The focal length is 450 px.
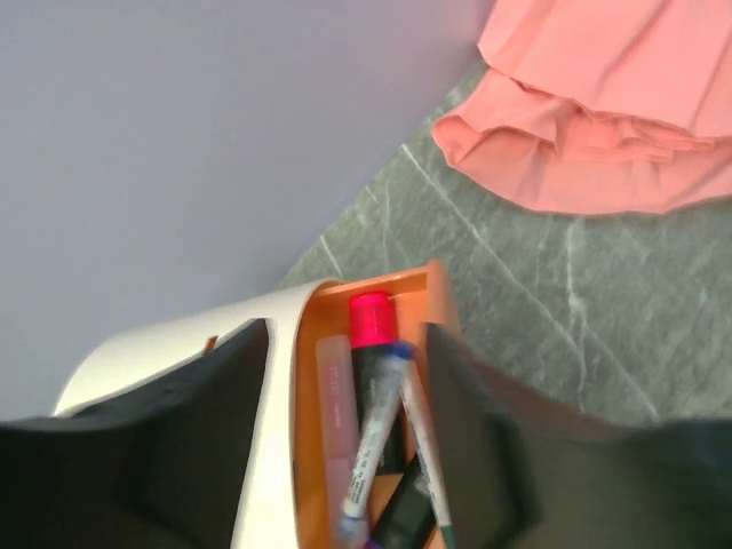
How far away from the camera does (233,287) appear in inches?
19.73

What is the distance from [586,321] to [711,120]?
21.8 cm

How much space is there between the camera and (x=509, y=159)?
1.575 feet

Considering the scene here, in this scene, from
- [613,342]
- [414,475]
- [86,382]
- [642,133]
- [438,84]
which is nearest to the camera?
[414,475]

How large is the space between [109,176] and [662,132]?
0.491 m

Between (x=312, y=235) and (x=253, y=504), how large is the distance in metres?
0.371

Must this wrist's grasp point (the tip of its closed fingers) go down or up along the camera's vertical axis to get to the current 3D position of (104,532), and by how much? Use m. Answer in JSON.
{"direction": "down", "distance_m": 0.018}

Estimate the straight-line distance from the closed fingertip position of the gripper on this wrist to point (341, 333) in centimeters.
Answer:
14.3

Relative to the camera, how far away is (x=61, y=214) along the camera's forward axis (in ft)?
1.081

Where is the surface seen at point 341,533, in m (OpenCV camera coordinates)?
(-0.012, 0.138, 0.240)

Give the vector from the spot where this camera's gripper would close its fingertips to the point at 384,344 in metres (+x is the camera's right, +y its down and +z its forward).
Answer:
(0.018, 0.023, 0.123)

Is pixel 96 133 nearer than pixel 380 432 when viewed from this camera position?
No

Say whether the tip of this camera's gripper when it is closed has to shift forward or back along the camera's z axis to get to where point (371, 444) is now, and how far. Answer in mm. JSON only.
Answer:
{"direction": "forward", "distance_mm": 102}

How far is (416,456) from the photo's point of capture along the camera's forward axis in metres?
0.248

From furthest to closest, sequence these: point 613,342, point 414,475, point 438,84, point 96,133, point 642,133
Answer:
point 438,84 > point 642,133 > point 613,342 > point 96,133 > point 414,475

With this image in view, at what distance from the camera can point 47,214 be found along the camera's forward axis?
0.323 metres

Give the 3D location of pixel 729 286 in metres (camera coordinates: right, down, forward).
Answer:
(0.319, 0.008, 0.388)

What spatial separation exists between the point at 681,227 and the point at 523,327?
0.173 metres

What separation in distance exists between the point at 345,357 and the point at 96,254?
23.8 centimetres

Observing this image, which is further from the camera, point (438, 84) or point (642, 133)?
point (438, 84)

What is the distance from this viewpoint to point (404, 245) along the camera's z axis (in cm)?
50.4

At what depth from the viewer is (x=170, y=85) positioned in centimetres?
32.6

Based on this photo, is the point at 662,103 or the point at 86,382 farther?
the point at 662,103

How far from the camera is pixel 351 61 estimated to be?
42.5 centimetres

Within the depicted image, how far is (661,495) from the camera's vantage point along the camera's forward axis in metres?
0.037

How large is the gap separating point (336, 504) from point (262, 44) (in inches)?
13.27

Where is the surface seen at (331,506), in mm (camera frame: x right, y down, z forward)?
(-19, 127, 248)
